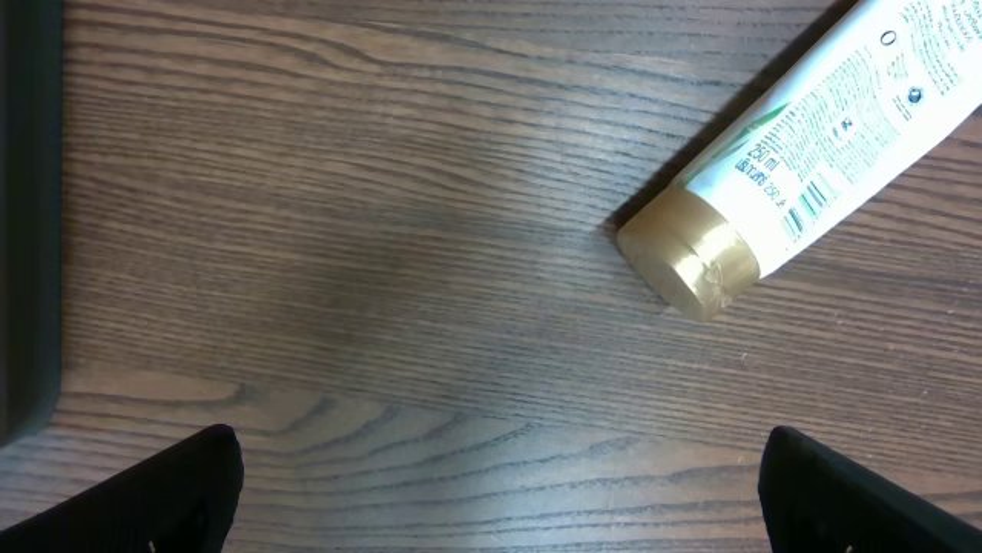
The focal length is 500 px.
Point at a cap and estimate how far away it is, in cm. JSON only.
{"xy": [686, 251], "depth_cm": 17.1}
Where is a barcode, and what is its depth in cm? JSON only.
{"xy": [820, 194], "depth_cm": 17.2}
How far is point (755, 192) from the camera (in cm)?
16.8
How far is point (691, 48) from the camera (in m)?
0.203
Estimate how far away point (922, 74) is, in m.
0.172
